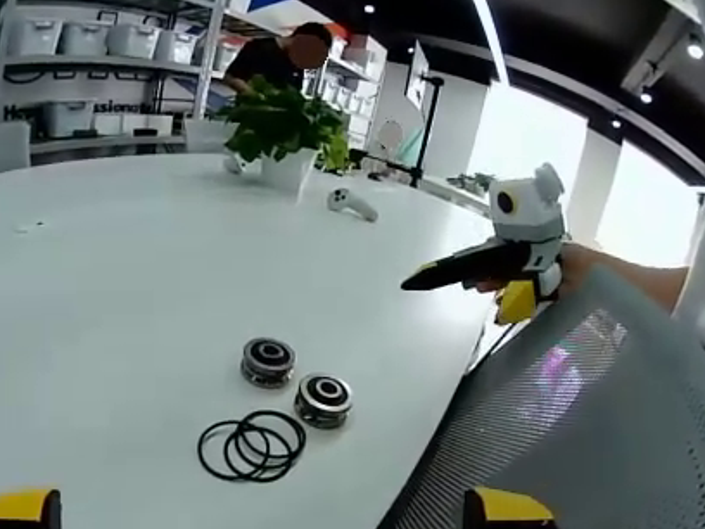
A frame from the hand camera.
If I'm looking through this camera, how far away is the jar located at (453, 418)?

No jar visible.

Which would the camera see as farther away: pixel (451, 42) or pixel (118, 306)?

Pixel (451, 42).

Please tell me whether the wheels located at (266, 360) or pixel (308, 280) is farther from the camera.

Pixel (308, 280).

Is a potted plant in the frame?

Yes.

